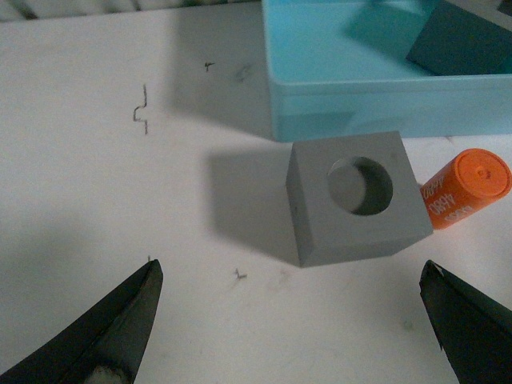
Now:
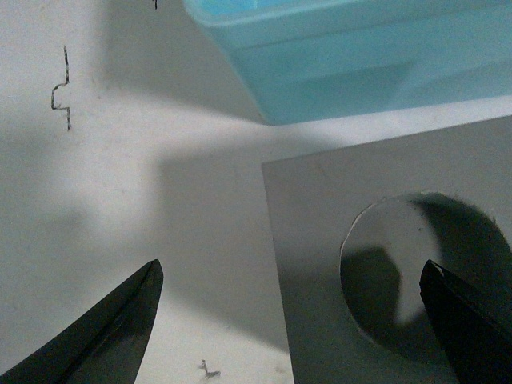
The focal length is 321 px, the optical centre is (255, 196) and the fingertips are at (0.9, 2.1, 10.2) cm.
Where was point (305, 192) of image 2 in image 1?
[312, 152]
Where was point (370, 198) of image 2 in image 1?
[338, 156]
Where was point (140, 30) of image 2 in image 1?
[196, 82]
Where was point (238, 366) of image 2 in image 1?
[258, 271]
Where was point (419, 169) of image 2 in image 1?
[356, 147]
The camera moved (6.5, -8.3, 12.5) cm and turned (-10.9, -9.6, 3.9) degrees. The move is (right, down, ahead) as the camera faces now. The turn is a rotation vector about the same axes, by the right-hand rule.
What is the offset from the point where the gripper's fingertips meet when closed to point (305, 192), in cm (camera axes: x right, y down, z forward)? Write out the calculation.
In image 1: (312, 152)
Lens distortion: small
Without the rotation = (312, 152) rotated by (10.9, 9.6, -3.9) degrees = (368, 77)
Parallax in y = 77 - 192 = -115 px
Pixels from centre = 77 - 196 = -119 px
Depth = (focal length * move down - pixels from centre * move ahead) / parallax = (321 * (-8.3) - (-119) * 12.5) / (-115) = (-2664.3 - (-1487.5)) / (-115) = -1176.8 / (-115) = 10.2 cm
Right of the camera = (x - centre x) * depth / focal length = (305 - 255) * 10.2 / 321 = 1.6 cm
Down from the camera = (y - centre y) * depth / focal length = (192 - 196) * 10.2 / 321 = -0.1 cm
Offset = (right, down, depth) - fingertips = (1.6, -0.1, 10.2) - (0.9, 2.1, 10.2) = (0.7, -2.2, 0.0) cm
Between the fingers? no
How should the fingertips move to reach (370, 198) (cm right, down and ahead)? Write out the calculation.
In image 1: (338, 156)
Lens distortion: small
Without the rotation = (338, 156) rotated by (10.9, 9.6, -3.9) degrees = (399, 79)
Parallax in y = 79 - 198 = -119 px
Pixels from centre = 79 - 196 = -117 px
Depth = (focal length * move down - pixels from centre * move ahead) / parallax = (321 * (-8.3) - (-117) * 12.5) / (-119) = (-2664.3 - (-1462.5)) / (-119) = -1201.8 / (-119) = 10.1 cm
Right of the camera = (x - centre x) * depth / focal length = (370 - 255) * 10.1 / 321 = 3.6 cm
Down from the camera = (y - centre y) * depth / focal length = (198 - 196) * 10.1 / 321 = 0.1 cm
Offset = (right, down, depth) - fingertips = (3.6, 0.1, 10.1) - (0.9, 2.1, 10.2) = (2.7, -2.0, -0.1) cm
Between the fingers? no
